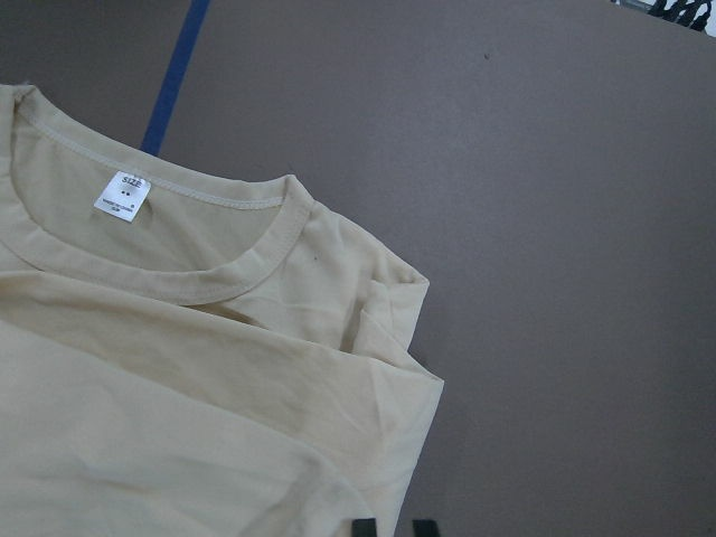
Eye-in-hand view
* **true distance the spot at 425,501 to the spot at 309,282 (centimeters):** 13.4
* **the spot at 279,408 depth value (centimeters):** 27.4
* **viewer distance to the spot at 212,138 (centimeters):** 30.2
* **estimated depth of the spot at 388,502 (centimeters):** 24.9
